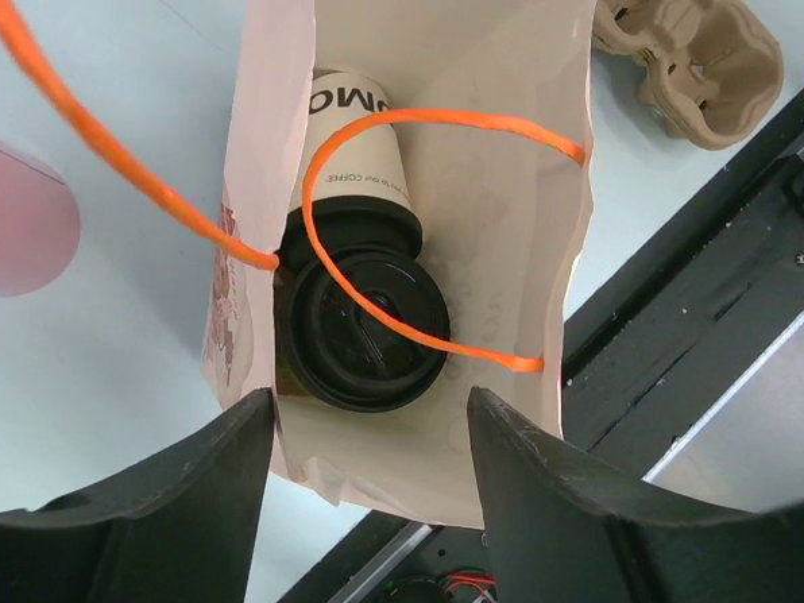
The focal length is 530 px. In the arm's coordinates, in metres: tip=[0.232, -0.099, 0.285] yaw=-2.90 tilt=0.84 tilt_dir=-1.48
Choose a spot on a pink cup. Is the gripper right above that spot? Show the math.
Pink cup: at (11, 225)
Going straight down, the gripper lands at: (337, 354)
Offset right in the image ~ -0.176 m
Offset up in the image ~ 0.070 m
Image right, in the arm's axes = (cos(yaw), sin(yaw)) = (cos(-2.90), sin(-2.90)) = (-0.971, -0.239)
Image up, in the arm's axes = (-sin(yaw), cos(yaw)) = (0.239, -0.971)
Move = offset right * image right + offset up * image up = -0.176 * (-0.971, -0.239) + 0.070 * (0.239, -0.971) = (0.188, -0.026) m
Goal = tip + move = (0.232, -0.099) + (0.188, -0.026) = (0.420, -0.125) m
Distance to move = sqrt(0.188**2 + (-0.026)**2) = 0.190 m
Lined up (within 0.02 m)? 0.190 >= 0.02, so no
